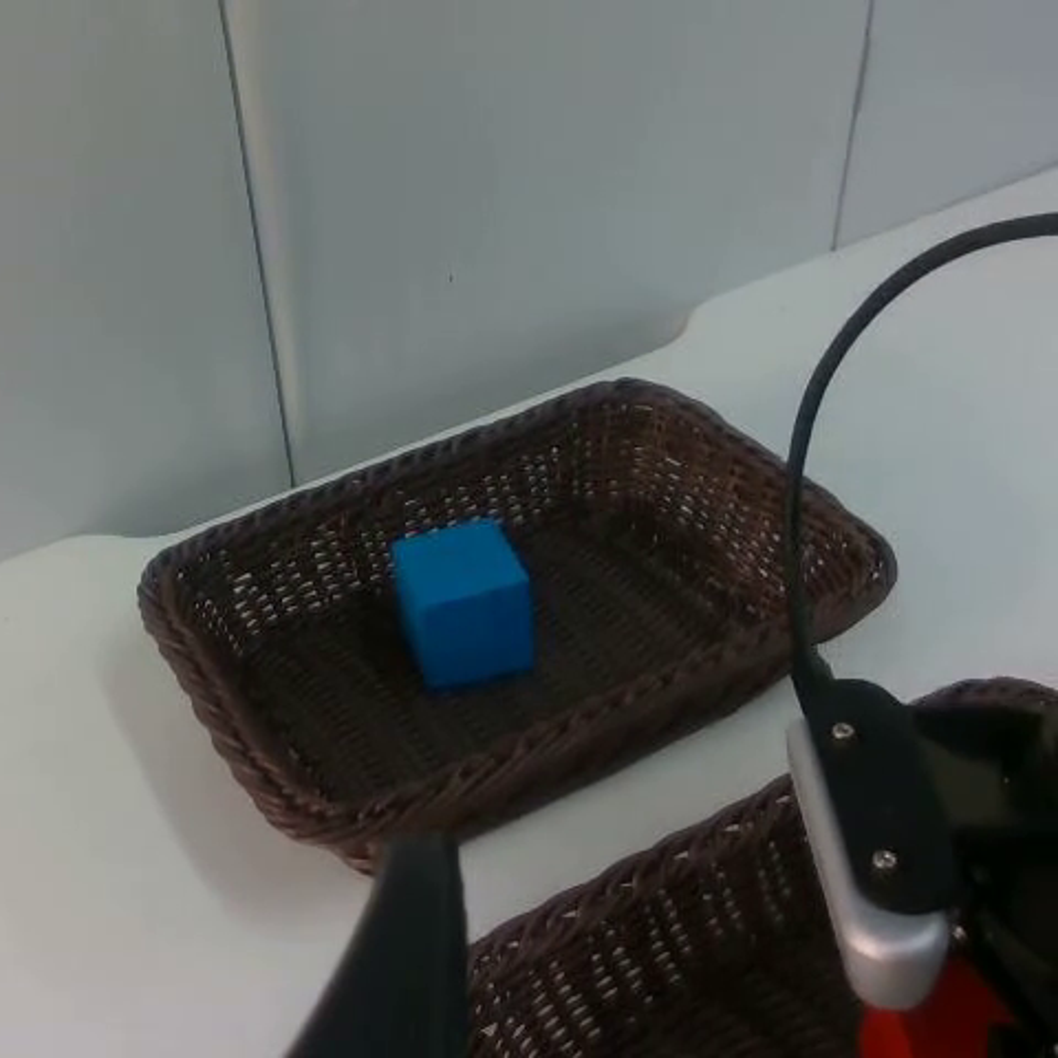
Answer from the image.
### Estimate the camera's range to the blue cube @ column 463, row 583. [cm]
57.4

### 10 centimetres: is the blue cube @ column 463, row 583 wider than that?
no

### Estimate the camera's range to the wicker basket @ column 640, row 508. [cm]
68.2

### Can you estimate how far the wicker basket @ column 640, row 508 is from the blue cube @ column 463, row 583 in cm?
14.9

